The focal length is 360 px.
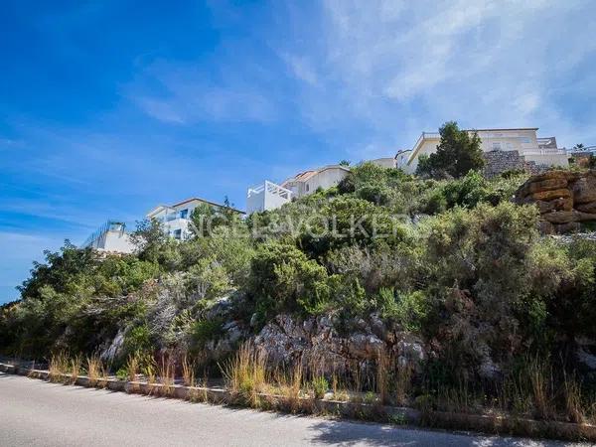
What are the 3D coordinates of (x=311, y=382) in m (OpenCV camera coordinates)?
(0.24, 2.80, 6.25)

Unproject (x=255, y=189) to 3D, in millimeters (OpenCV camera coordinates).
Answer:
(-4249, -3449, 35750)

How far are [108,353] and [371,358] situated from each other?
7.78 m

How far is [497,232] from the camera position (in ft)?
17.3

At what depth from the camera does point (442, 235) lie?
5.71 metres

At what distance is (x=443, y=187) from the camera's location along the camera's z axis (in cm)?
1920

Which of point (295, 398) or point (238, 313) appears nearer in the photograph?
point (295, 398)

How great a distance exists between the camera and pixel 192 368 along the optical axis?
779cm

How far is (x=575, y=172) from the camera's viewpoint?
10672mm

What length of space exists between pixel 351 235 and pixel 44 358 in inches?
456

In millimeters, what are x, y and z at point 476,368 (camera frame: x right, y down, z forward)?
(2720, 2204, 5418)

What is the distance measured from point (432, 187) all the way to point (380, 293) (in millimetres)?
16530

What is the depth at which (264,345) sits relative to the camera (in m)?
7.33

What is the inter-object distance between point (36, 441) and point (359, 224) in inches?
309

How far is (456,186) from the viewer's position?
18000 millimetres

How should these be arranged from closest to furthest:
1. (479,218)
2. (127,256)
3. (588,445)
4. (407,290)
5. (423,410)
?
(588,445)
(423,410)
(479,218)
(407,290)
(127,256)

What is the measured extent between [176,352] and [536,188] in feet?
36.4

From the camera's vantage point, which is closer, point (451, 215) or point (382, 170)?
point (451, 215)

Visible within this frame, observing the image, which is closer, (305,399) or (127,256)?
(305,399)

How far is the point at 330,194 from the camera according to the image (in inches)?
1133

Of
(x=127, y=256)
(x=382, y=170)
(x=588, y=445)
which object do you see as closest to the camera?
(x=588, y=445)

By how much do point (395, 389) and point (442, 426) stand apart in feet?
2.87

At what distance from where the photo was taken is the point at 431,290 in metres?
6.35
